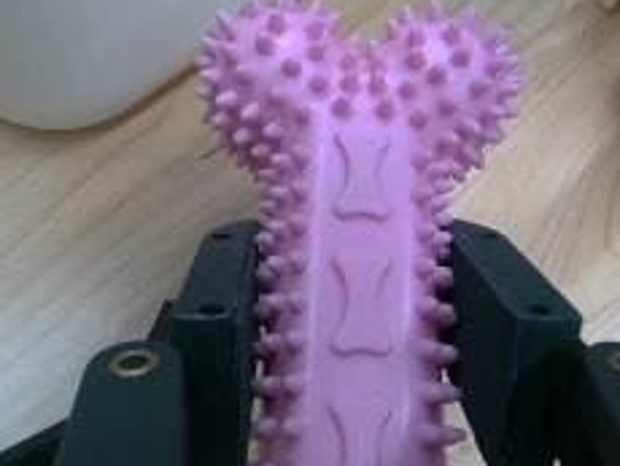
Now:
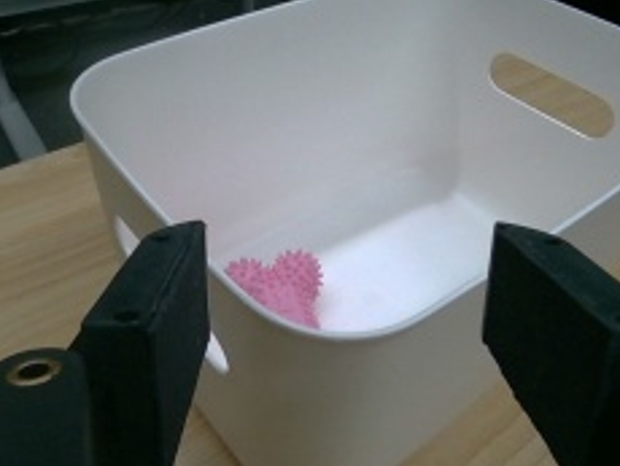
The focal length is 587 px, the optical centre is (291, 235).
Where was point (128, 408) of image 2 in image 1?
on the gripper
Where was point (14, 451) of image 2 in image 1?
on the gripper
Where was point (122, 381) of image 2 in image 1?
on the gripper
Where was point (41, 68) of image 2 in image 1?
out of view
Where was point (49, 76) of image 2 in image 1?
out of view
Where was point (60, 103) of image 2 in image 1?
out of view
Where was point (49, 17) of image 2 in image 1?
out of view
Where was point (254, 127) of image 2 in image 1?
out of view
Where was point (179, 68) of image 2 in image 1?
out of view
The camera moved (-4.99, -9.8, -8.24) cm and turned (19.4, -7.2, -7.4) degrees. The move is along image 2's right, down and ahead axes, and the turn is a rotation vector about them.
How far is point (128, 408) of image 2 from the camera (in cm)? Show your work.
Same point in image 1: it moves with the camera, so can't triangulate
Depth ~ 7.2 cm
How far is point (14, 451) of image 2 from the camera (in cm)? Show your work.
Same point in image 1: it moves with the camera, so can't triangulate
Depth ~ 5.4 cm
